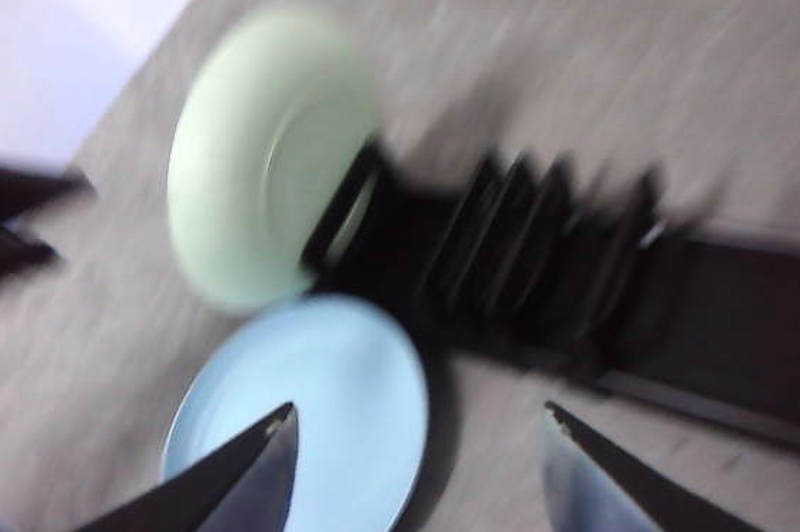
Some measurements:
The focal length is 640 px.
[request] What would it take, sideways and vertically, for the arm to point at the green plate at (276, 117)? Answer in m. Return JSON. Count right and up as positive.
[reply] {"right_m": -0.076, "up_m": 0.035}
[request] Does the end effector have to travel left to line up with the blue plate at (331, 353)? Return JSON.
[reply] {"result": true}
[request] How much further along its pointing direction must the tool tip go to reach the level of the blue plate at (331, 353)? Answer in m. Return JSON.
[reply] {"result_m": 0.294}
